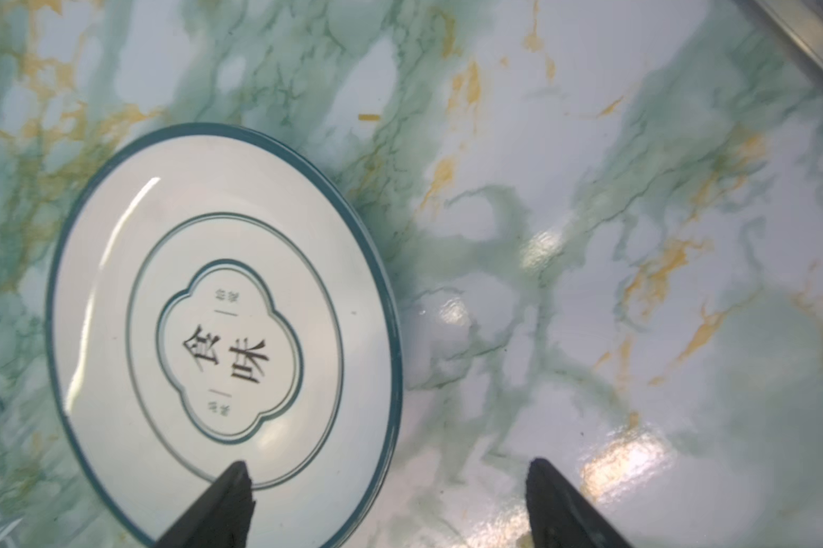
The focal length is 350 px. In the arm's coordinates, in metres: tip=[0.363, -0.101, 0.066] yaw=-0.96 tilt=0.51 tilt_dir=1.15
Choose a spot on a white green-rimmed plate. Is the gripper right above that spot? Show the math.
White green-rimmed plate: pixel (223, 319)
Going straight down, the gripper lands at: (420, 401)
Error right in the image ≈ -0.086 m
Error up in the image ≈ 0.030 m
Image right, in the arm's axes = (cos(yaw), sin(yaw)) = (cos(-0.96), sin(-0.96)) = (0.574, -0.819)
Image up, in the arm's axes = (-sin(yaw), cos(yaw)) = (0.819, 0.574)
Move = error right × image right + error up × image up = -0.086 × (0.574, -0.819) + 0.030 × (0.819, 0.574) = (-0.025, 0.088) m
Target = tip + move = (0.363, -0.101) + (-0.025, 0.088) = (0.338, -0.013) m
Length of the move = √((-0.025)² + 0.088²) = 0.091 m
Lined up (within 0.02 m)? 0.091 ≥ 0.02, so no
